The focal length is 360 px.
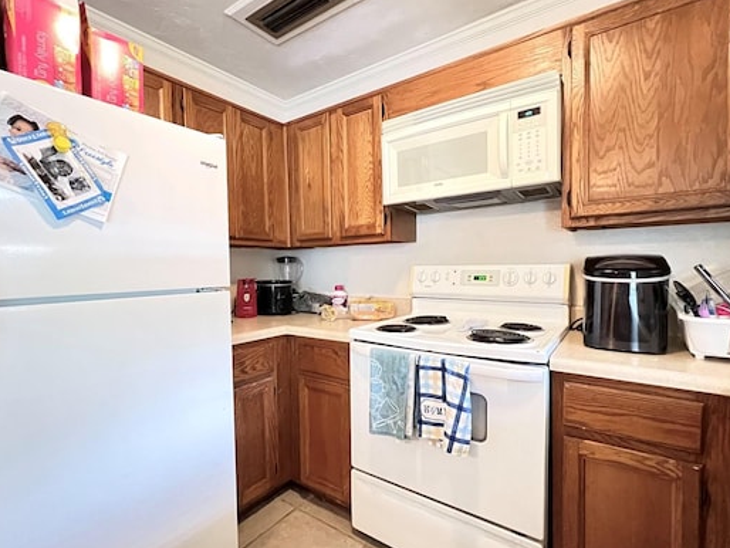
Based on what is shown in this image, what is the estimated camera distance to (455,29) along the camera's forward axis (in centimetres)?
185

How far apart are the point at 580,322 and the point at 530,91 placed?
1.00 metres

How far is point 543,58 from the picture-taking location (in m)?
1.47

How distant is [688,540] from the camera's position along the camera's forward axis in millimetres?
1002

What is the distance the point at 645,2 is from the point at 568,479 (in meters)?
1.64

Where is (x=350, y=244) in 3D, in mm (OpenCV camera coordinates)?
(-97, -181, 2278)

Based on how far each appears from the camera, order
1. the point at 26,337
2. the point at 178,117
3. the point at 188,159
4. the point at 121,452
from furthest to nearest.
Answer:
the point at 178,117 > the point at 188,159 > the point at 121,452 > the point at 26,337

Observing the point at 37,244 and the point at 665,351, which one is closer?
the point at 37,244

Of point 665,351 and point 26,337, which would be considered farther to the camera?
point 665,351

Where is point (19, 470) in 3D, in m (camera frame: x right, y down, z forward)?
(-0.84, 0.48, 0.84)

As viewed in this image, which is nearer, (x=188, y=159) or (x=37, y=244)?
(x=37, y=244)

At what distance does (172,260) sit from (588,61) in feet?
5.48

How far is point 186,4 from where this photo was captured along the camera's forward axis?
63.0 inches

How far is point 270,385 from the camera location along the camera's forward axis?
1.78 metres

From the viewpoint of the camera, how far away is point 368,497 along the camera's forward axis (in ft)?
5.05

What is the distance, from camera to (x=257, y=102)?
2.40 metres

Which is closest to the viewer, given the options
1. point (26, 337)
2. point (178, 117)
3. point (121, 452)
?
point (26, 337)

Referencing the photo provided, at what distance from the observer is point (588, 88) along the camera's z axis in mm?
1381

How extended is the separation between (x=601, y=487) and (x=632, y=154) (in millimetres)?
1135

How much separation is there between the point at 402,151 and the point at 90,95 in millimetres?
1254

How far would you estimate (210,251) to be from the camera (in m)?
1.28

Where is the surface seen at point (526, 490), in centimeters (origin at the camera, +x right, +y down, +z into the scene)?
(53, 71, 117)

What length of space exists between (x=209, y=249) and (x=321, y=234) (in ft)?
3.20
